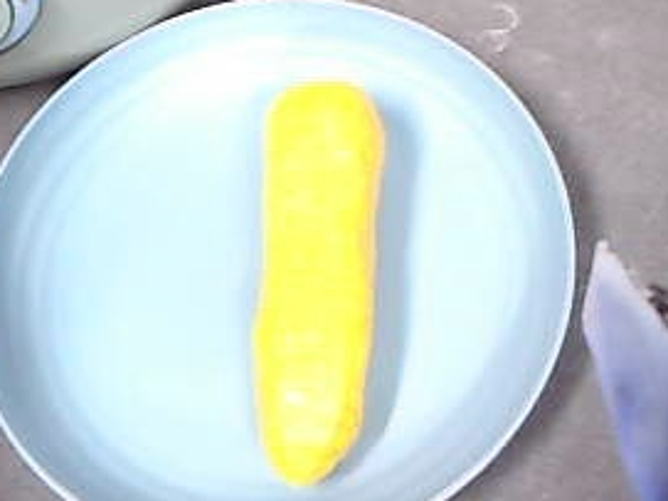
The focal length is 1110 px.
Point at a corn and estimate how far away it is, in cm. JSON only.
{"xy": [319, 272], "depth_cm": 33.9}
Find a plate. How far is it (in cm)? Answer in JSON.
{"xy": [65, 317], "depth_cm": 37.8}
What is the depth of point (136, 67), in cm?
41.7
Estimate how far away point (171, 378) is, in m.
0.36
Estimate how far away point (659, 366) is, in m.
0.12
